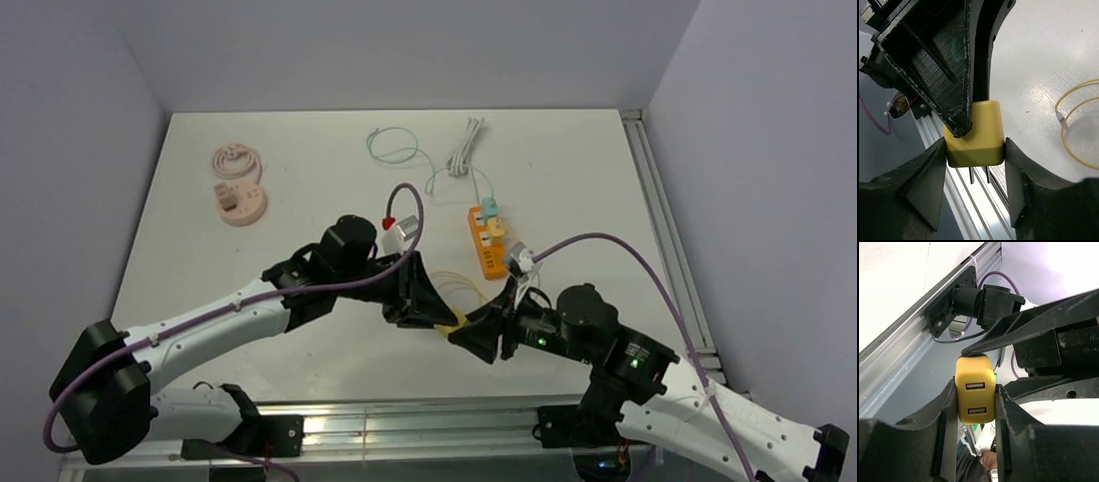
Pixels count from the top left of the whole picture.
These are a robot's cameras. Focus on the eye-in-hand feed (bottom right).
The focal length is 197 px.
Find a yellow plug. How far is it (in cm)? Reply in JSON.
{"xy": [975, 404], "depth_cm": 9.8}
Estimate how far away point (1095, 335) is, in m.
0.166
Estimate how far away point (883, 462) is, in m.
0.029
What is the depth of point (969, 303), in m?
0.396
